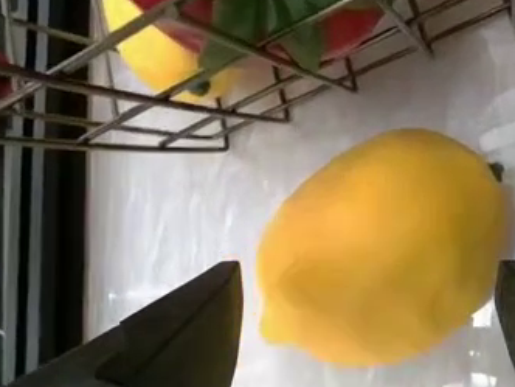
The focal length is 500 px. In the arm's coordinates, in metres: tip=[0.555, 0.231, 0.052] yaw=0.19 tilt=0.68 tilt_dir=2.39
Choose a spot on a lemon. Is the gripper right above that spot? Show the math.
Lemon: at (383, 244)
Where the gripper would land: (369, 287)
Gap right in the image ~ 0.005 m
Gap up in the image ~ 0.008 m
Image right, in the arm's axes = (cos(yaw), sin(yaw)) = (cos(0.19), sin(0.19)) = (0.982, 0.189)
Image up, in the arm's axes = (-sin(yaw), cos(yaw)) = (-0.189, 0.982)
Move = gap right * image right + gap up * image up = 0.005 * (0.982, 0.189) + 0.008 * (-0.189, 0.982) = (0.003, 0.009) m
New position = tip + move = (0.555, 0.231) + (0.003, 0.009) = (0.558, 0.240) m
Length of the move = sqrt(0.003**2 + 0.009**2) = 0.009 m
Lined up (within 0.02 m)? 0.009 < 0.02, so yes
